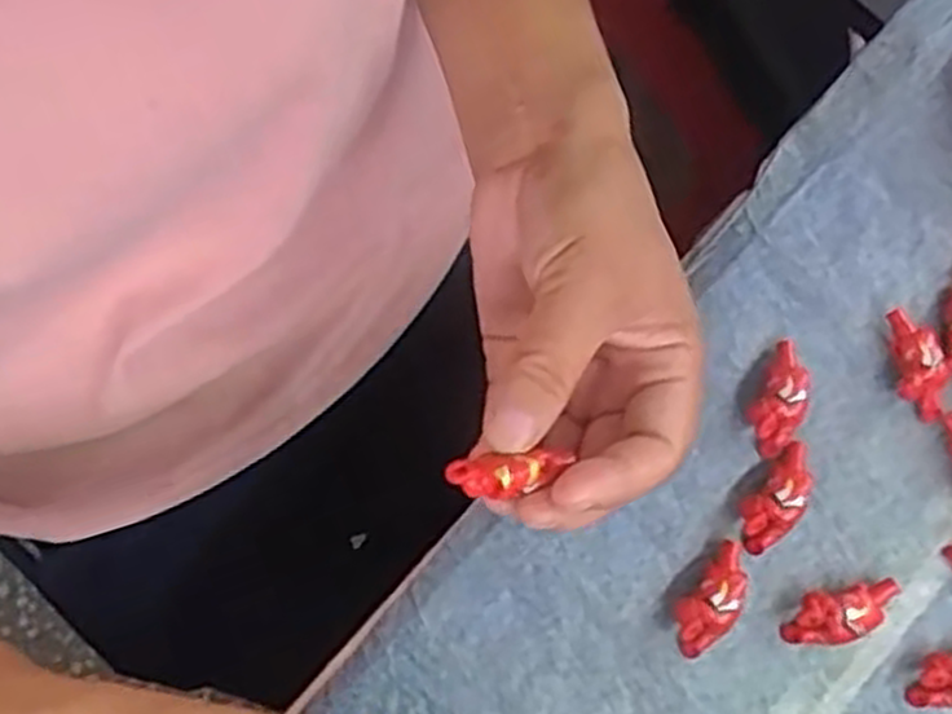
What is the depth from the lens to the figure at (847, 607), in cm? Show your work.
Edge pixels: (780, 626), (886, 606)
True size across the line of sight: about 3.9 cm
Apparent size = sqrt((886 - 780)^2 + (626 - 606)^2) = 108 px
Focal length: about 1020 px
Depth = focal length * true size / apparent size = 1020 * 3.9 / 108 = 36.8 cm
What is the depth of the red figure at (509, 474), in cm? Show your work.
Edge pixels: (444, 474), (575, 461)
True size across the line of sight: about 3.9 cm
Apparent size = sqrt((575 - 444)^2 + (474 - 461)^2) = 132 px
Depth = focal length * true size / apparent size = 1020 * 3.9 / 132 = 30.1 cm
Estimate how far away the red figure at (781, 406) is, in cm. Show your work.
Edge pixels: (798, 357), (758, 453)
True size across the line of sight: about 3.9 cm
Apparent size = sqrt((798 - 758)^2 + (453 - 357)^2) = 104 px
Depth = focal length * true size / apparent size = 1020 * 3.9 / 104 = 38.2 cm
